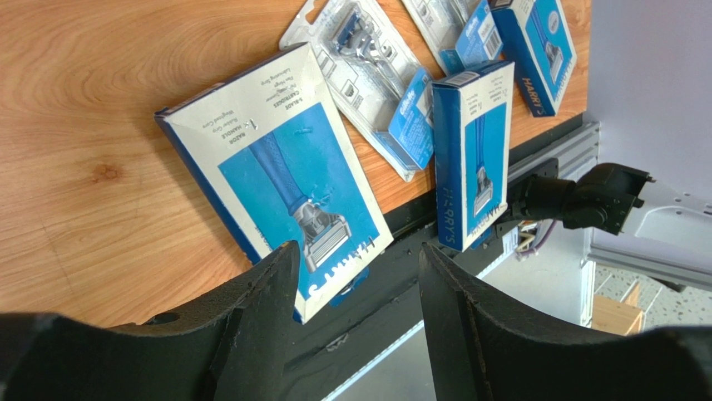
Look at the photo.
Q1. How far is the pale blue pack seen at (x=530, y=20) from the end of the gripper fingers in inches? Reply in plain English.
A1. Measured from the fingertips, the pale blue pack seen at (x=530, y=20) is 16.8 in away.

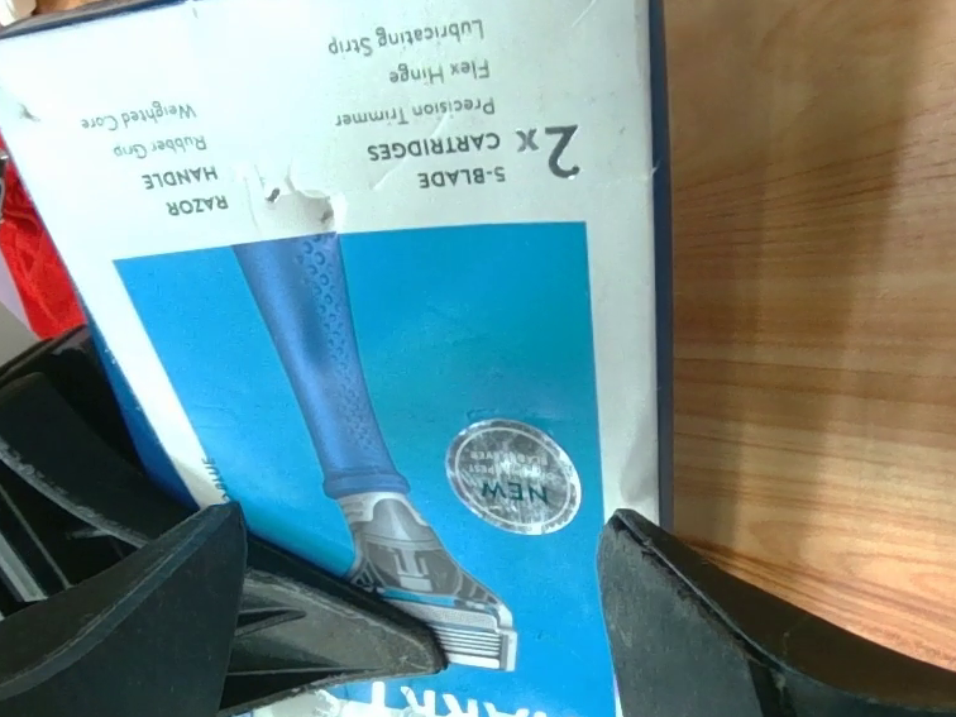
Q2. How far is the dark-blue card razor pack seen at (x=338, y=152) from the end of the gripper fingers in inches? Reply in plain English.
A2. Measured from the fingertips, the dark-blue card razor pack seen at (x=338, y=152) is 2.5 in away.

